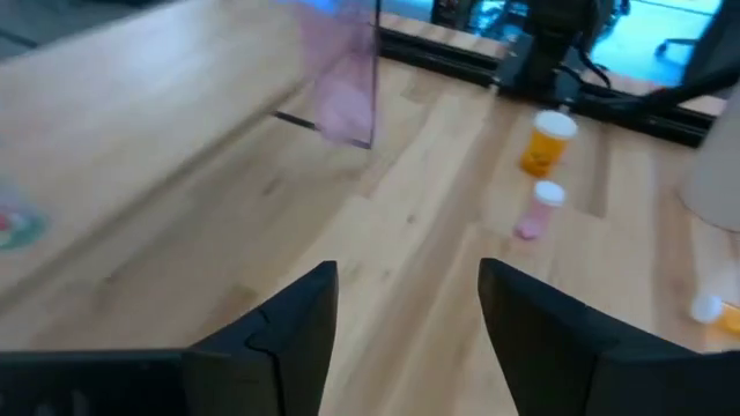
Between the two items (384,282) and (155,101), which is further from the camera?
(384,282)

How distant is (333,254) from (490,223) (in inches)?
6.75

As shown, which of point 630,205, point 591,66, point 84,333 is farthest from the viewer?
point 591,66

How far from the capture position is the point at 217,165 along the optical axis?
1.429ft

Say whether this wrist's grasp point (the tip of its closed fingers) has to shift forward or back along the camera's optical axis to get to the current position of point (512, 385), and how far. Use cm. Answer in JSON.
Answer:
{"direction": "back", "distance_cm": 2.3}

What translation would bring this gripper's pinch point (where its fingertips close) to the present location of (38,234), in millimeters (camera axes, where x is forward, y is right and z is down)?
(66, -169, -8)

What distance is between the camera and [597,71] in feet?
1.94

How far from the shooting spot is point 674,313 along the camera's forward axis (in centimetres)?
33.8

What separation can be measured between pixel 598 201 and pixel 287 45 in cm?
38.0

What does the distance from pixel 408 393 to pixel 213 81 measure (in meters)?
0.28

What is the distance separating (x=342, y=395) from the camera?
0.27 meters

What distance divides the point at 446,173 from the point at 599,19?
31.9 cm

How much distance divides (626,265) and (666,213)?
114 millimetres

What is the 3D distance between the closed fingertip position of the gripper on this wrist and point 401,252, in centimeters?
25.9

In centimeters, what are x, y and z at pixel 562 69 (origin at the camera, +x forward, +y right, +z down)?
(57.2, 29.0, -21.8)

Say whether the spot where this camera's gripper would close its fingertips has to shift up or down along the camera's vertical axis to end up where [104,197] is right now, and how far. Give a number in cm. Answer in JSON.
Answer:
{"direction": "up", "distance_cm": 2.7}

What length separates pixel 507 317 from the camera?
8.8 centimetres

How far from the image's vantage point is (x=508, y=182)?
44.9 centimetres

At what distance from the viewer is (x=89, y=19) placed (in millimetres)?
2569

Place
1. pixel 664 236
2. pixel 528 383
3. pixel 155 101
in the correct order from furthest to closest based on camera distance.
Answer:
pixel 664 236
pixel 155 101
pixel 528 383

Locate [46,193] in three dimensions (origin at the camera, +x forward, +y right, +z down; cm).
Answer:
(19.5, -17.2, -1.0)

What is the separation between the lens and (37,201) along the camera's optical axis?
191mm

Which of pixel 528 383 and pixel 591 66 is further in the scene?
pixel 591 66

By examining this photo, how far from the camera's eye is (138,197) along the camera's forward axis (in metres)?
0.20

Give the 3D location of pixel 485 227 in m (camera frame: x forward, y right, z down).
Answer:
(0.396, 0.118, 0.016)

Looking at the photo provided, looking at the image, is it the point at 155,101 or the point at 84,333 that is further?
the point at 84,333

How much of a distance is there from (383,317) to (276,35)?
0.27 m
